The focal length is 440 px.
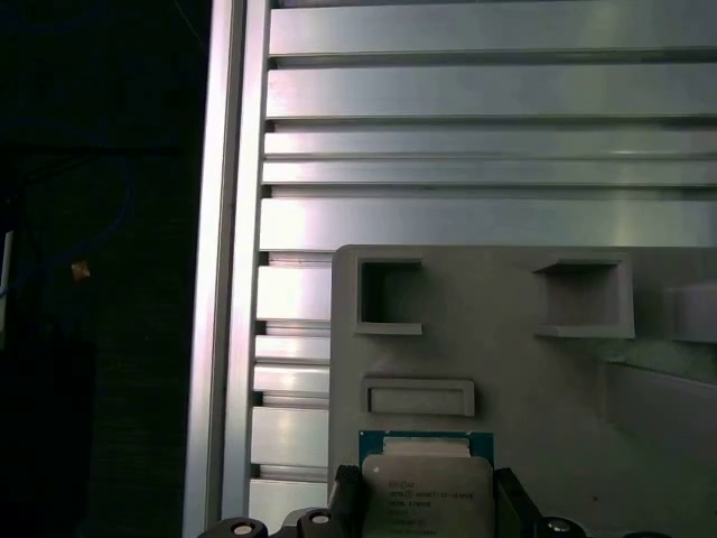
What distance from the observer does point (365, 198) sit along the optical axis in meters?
0.253

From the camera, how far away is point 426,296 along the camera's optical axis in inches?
9.40

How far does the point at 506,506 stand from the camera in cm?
10.8

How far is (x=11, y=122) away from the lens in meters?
1.173

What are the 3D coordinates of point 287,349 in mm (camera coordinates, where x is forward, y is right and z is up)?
(249, -41, -42)

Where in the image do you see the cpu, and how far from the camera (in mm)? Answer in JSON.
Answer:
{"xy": [426, 480], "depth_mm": 119}

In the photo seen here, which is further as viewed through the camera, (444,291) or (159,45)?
(159,45)

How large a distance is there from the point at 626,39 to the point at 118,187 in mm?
1174

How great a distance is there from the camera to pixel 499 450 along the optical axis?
9.00 inches

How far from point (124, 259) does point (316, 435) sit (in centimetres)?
104.5

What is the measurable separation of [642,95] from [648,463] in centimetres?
19.7

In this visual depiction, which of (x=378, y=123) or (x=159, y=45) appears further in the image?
(x=159, y=45)

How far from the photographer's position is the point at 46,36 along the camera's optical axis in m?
1.195

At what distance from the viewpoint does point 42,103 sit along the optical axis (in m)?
1.172

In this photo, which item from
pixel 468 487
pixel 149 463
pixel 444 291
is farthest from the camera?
pixel 149 463

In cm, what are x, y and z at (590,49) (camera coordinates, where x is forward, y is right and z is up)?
(24.9, 13.1, 12.8)

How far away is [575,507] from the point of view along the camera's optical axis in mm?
224

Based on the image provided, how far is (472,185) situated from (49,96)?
1.352m
